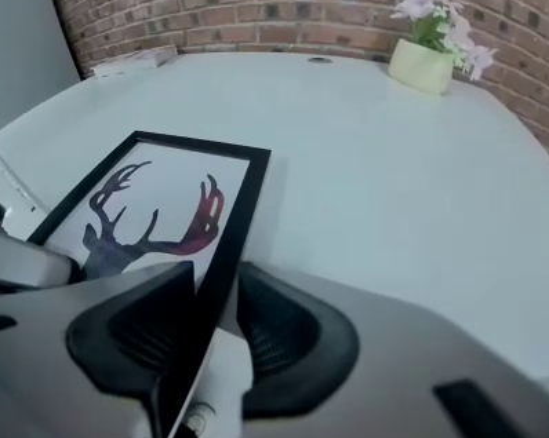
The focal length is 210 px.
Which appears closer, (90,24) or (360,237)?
(360,237)

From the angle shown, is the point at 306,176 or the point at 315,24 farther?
the point at 315,24

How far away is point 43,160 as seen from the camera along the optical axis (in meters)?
0.163

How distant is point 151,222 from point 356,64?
0.541 meters

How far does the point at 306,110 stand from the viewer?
0.252 m

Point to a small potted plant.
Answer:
[428,50]

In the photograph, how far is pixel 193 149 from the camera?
0.170 meters

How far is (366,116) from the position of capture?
25.1 cm

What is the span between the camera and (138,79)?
0.346m

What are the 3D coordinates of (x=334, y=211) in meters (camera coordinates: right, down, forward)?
(0.045, -0.005, 0.162)

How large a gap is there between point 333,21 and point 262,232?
566 millimetres

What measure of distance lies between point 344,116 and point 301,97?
7.6cm

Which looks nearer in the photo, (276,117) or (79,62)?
(276,117)

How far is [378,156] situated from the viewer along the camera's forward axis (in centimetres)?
20.3

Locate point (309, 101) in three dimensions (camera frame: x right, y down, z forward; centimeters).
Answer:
(5.7, -16.3, 26.9)

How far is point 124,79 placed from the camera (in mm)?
353

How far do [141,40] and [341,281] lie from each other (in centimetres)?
90.1

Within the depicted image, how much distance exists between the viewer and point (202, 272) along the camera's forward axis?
12.6 centimetres
